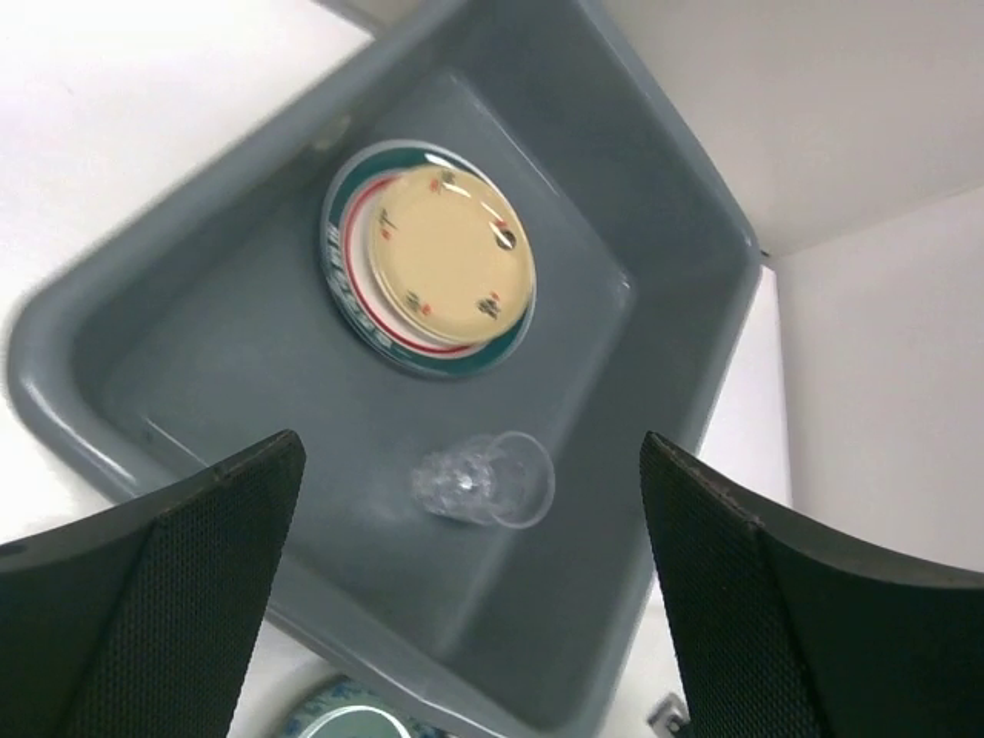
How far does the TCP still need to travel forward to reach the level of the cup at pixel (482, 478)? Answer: 133 mm
